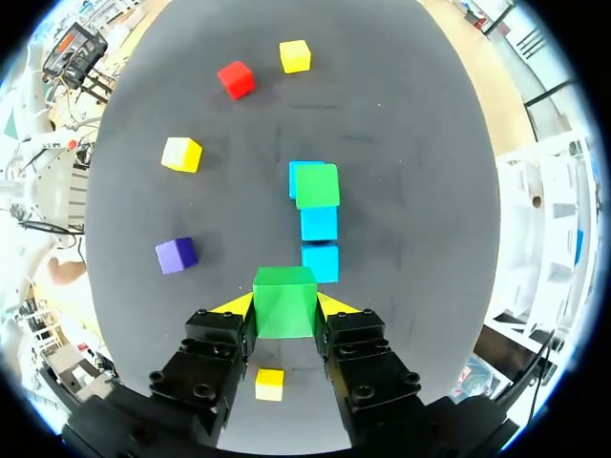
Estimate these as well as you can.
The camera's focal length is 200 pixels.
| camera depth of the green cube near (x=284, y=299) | 0.09 meters |
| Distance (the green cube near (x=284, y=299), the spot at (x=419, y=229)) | 0.18 meters |
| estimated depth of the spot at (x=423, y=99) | 0.19 meters |
